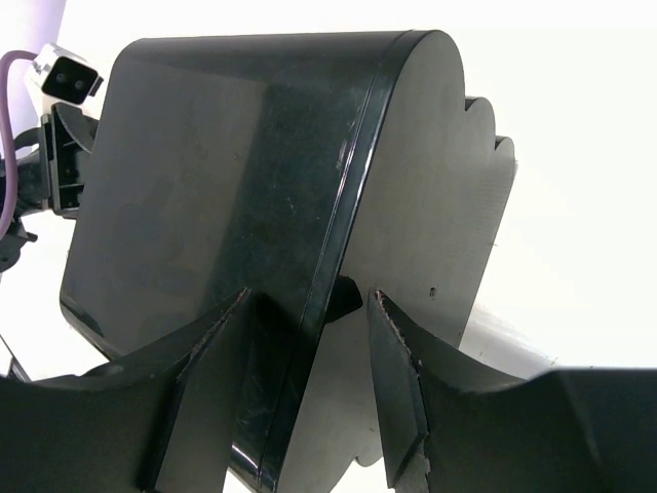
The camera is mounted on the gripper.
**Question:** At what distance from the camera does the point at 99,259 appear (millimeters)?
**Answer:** 216 mm or so.

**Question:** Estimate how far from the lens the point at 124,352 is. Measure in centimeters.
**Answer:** Looks like 19.5 cm.

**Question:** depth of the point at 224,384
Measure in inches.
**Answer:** Looks like 4.0 in.

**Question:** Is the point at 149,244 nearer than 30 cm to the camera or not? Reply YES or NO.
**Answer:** YES

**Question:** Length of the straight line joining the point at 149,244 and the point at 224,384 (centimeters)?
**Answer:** About 11.3 cm, straight-line.

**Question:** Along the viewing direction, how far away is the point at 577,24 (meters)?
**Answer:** 0.259 m from the camera.

